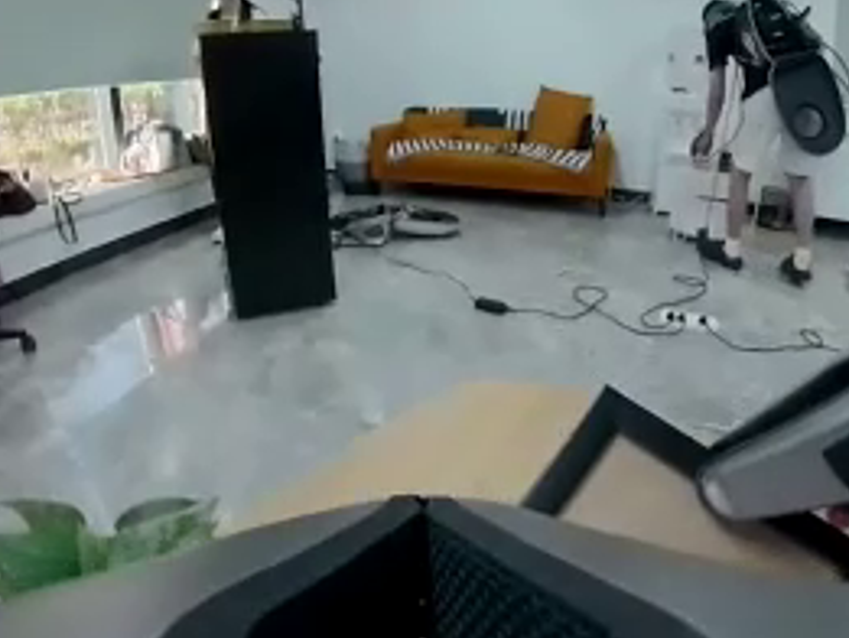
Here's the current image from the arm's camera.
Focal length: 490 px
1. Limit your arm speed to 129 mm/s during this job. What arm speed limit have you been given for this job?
My arm speed limit is 129 mm/s.
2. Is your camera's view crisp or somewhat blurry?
Somewhat blurry
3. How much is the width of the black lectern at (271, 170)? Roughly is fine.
39 cm.
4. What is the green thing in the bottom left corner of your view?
It is a leafy green plant.
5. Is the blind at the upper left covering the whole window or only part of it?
The blind covers only part of the window, leaving the lower part clear.
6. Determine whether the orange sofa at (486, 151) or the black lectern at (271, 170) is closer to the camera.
The black lectern.
